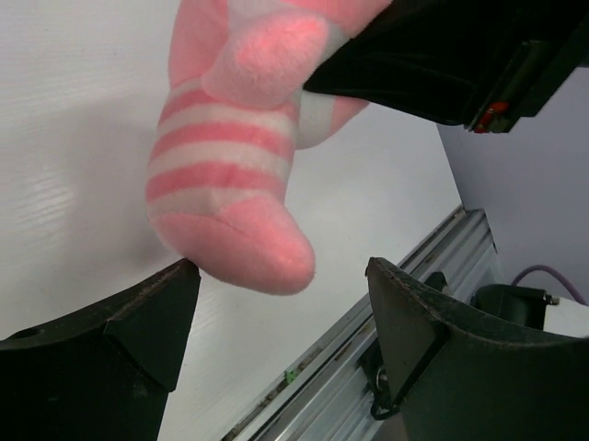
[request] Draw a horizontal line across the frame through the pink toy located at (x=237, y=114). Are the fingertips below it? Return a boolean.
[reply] true
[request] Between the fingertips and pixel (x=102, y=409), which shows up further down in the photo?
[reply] pixel (x=102, y=409)
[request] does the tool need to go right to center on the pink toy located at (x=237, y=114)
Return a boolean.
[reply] false
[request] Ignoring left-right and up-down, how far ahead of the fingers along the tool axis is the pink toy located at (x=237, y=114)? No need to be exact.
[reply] around 0.03 m
